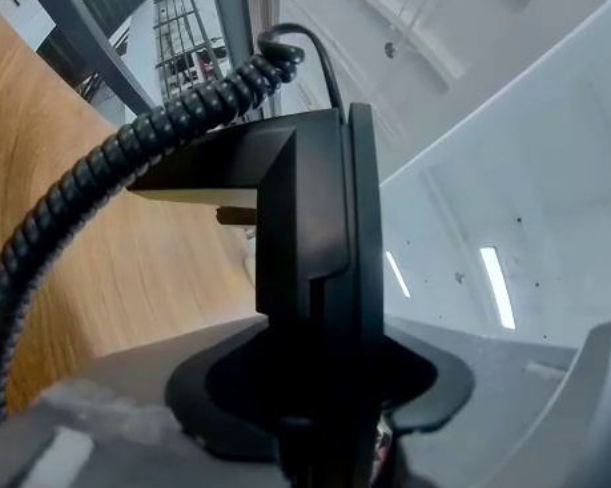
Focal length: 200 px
Which is closer: the spot at x=435, y=253, the spot at x=372, y=77?
=> the spot at x=372, y=77
Need to know the nearer one: the spot at x=430, y=140 or the spot at x=144, y=107.
=> the spot at x=144, y=107
How far away from the viewer does the spot at x=193, y=313 sit?
=> approx. 0.22 meters
i need the depth for the spot at x=208, y=298
=> approx. 0.27 meters
Depth reading at the spot at x=454, y=173?
=> approx. 2.52 meters
